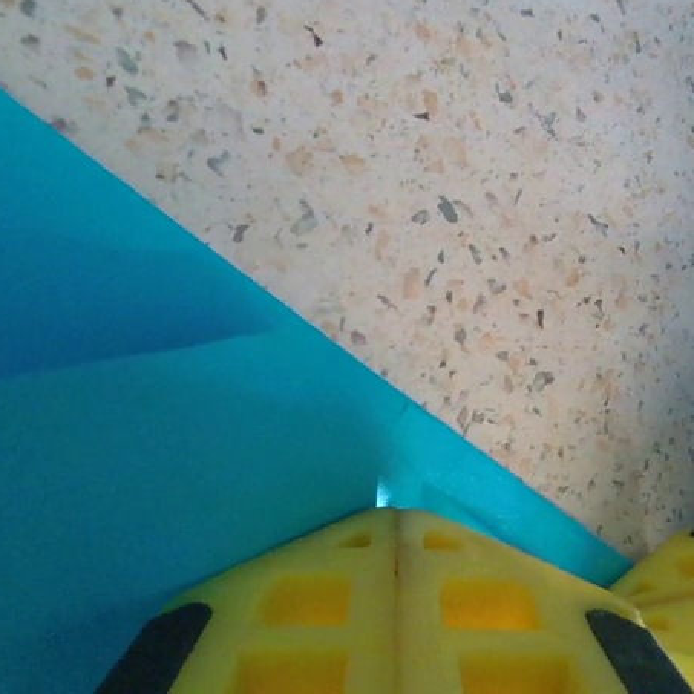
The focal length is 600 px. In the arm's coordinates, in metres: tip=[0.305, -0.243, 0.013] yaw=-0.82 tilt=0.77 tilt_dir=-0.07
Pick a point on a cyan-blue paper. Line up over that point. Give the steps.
Cyan-blue paper: pixel (123, 422)
Going straight down, the gripper lands at: (391, 542)
Offset right in the image ≈ -0.040 m
Offset up in the image ≈ 0.023 m
Image right, in the arm's axes = (cos(yaw), sin(yaw)) = (cos(-0.82), sin(-0.82)) = (0.682, -0.731)
Image up, in the arm's axes = (-sin(yaw), cos(yaw)) = (0.731, 0.682)
Move = offset right * image right + offset up * image up = -0.040 * (0.682, -0.731) + 0.023 * (0.731, 0.682) = (-0.010, 0.045) m
Goal = tip + move = (0.305, -0.243) + (-0.010, 0.045) = (0.295, -0.198) m
Length of the move = sqrt((-0.010)^2 + 0.045^2) = 0.046 m
Lined up before moving (within 0.02 m)? 0.046 >= 0.02, so no
